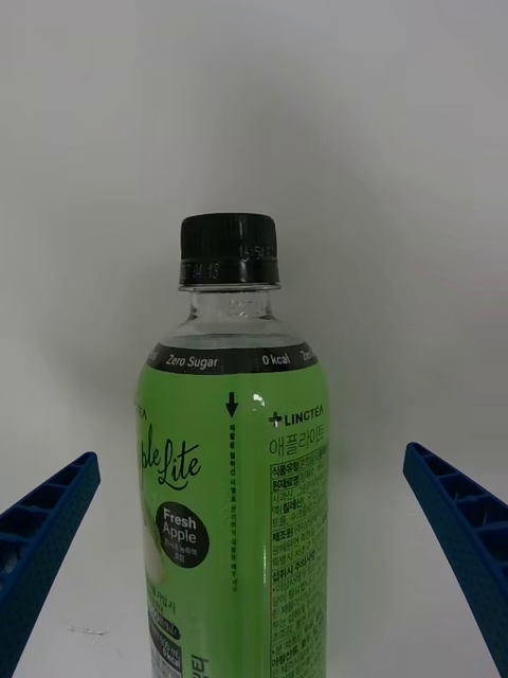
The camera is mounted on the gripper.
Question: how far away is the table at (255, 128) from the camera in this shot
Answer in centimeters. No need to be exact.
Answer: About 16 cm

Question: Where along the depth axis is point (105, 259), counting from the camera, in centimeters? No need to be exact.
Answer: About 18 cm

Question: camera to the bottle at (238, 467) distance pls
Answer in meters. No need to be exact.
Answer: About 0.11 m

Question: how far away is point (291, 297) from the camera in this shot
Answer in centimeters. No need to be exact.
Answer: About 16 cm

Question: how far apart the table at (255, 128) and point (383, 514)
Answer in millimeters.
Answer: About 158 mm

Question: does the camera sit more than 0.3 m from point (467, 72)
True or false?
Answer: False

